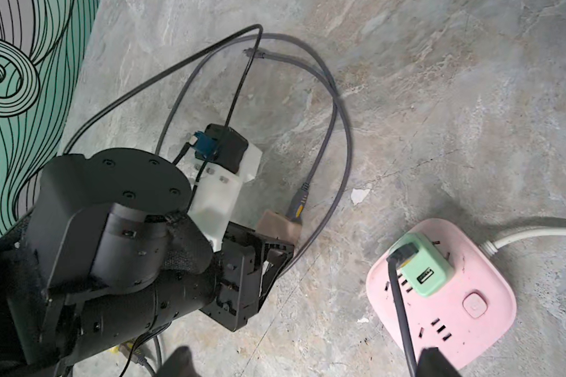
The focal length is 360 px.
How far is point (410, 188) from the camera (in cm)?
34.6
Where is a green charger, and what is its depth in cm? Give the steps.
Position in the image: (426, 271)
Edges: (403, 277), (437, 249)
Size in pixels = √((437 − 403)² + (277 − 249)²) = 44 px
Real size ≈ 3.1 cm
Depth = focal length × real size / size in pixels = 360 × 3.1 / 44 = 25.4 cm
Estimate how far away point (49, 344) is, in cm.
18.0
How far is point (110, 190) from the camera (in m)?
0.179
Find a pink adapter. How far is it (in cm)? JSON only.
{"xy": [458, 320], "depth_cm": 27.8}
